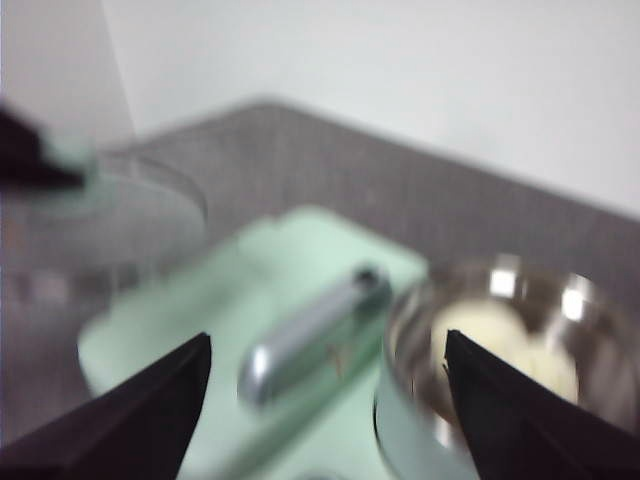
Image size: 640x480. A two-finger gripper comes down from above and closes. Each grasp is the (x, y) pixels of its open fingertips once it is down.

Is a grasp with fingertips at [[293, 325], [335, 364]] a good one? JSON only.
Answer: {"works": true}

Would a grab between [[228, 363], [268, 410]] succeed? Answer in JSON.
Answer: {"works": false, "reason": "off_balance"}

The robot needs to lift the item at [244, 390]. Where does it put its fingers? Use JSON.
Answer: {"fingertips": [[249, 344], [319, 396]]}

